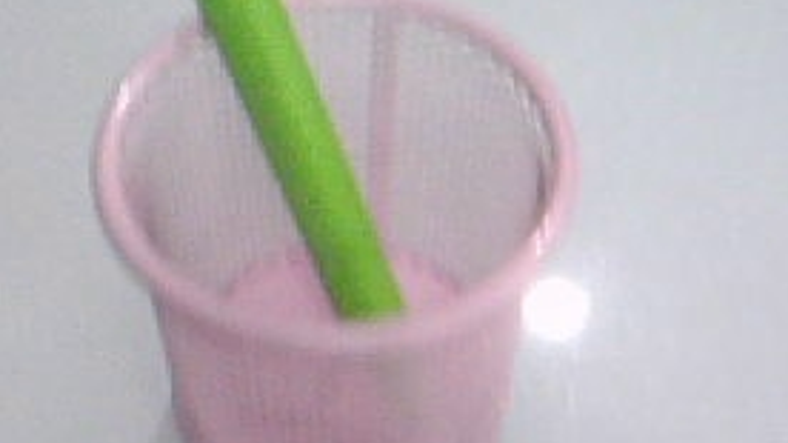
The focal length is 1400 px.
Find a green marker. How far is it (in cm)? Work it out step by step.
Pixel: (241, 4)
Edges: (262, 144), (330, 113)
Span in pixels = √((330 - 262)² + (144 - 113)²) = 75 px
True span ≈ 1.5 cm
Distance from the camera = focal length × true span / span in pixels = 1400 × 1.5 / 75 = 28.0 cm
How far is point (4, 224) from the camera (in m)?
0.366
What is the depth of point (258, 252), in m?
0.337
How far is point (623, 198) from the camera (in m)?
0.384
